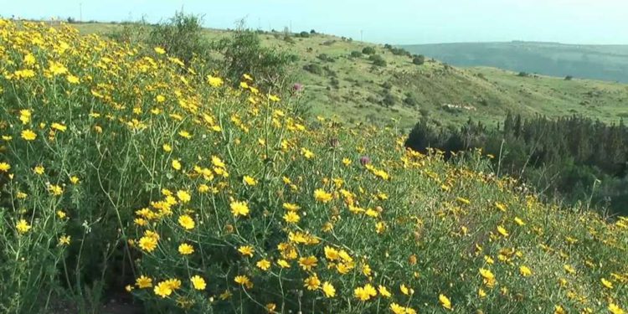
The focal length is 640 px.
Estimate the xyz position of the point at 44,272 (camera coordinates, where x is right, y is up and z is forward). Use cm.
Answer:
(-117, -50, 280)

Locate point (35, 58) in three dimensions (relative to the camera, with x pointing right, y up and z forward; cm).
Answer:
(-189, 67, 436)

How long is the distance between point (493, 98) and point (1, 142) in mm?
45786

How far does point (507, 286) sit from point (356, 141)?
9.22ft

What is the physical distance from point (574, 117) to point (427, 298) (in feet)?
63.7

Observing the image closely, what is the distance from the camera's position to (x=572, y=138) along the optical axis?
54.7 feet

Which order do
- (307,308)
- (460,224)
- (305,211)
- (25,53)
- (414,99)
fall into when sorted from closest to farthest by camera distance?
(307,308)
(305,211)
(460,224)
(25,53)
(414,99)

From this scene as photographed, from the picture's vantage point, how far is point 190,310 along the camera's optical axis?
256 centimetres

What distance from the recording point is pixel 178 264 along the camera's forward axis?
2623mm

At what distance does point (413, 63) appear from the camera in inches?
2044

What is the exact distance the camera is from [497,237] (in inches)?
142

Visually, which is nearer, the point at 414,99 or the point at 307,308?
the point at 307,308

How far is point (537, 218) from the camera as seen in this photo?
4.95 m

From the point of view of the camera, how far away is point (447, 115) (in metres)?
39.2

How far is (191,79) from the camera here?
5.97m

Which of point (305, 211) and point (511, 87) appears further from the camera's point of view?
point (511, 87)

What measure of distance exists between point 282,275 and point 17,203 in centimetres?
165

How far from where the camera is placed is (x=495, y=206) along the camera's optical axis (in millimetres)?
4445

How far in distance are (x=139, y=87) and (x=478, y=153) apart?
339cm

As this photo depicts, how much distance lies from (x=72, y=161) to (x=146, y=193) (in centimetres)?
42

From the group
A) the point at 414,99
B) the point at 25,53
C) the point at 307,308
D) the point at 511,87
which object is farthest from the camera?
the point at 511,87

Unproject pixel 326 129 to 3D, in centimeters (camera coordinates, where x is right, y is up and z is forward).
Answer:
(12, 26, 602)

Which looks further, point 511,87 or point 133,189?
point 511,87
